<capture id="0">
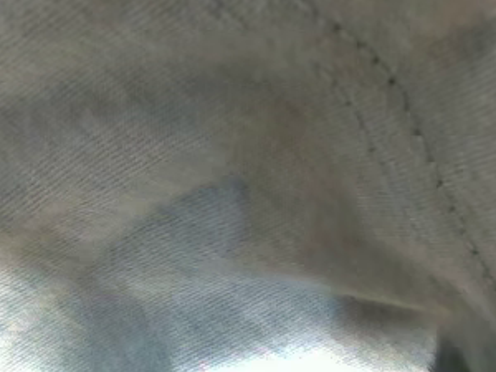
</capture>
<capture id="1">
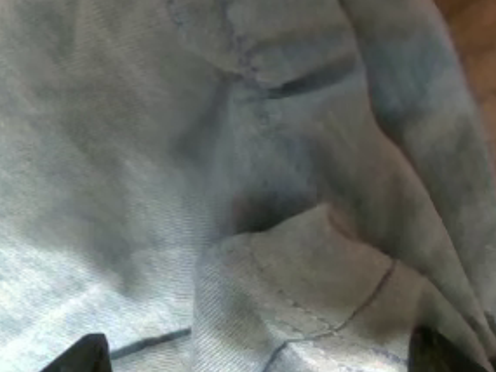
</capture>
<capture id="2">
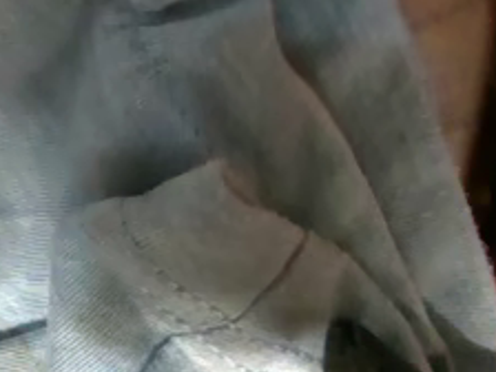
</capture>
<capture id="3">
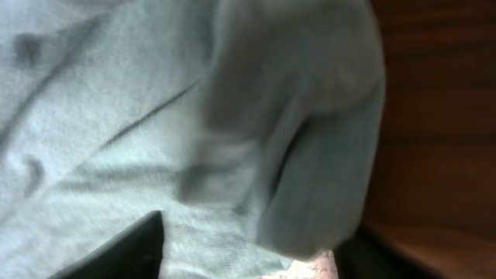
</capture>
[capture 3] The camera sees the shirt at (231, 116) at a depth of 9.5 centimeters.
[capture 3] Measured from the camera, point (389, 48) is 7.9 centimeters away.
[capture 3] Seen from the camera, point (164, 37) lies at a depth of 9.5 centimeters.
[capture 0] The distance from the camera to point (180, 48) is 6.4 centimeters.
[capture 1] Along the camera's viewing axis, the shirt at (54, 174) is 10.1 centimeters out.
